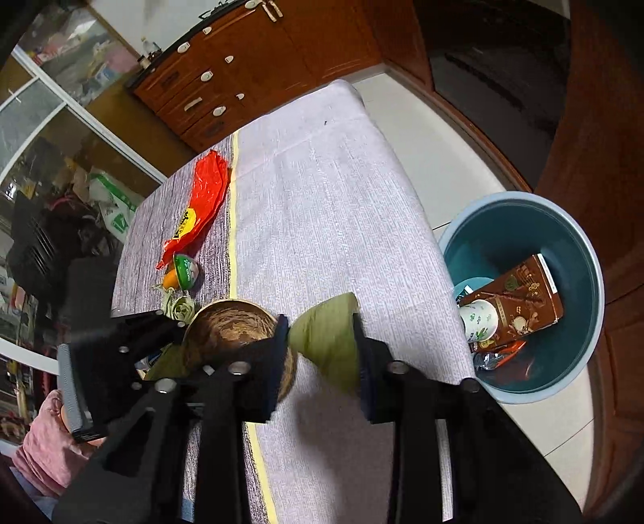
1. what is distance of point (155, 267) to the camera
34.9 centimeters
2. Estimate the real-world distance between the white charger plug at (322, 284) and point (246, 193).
no white charger plug visible
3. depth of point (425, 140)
81.6 centimeters
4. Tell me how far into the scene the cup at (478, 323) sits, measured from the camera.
29.1 centimeters
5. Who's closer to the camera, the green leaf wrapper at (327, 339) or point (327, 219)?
the green leaf wrapper at (327, 339)
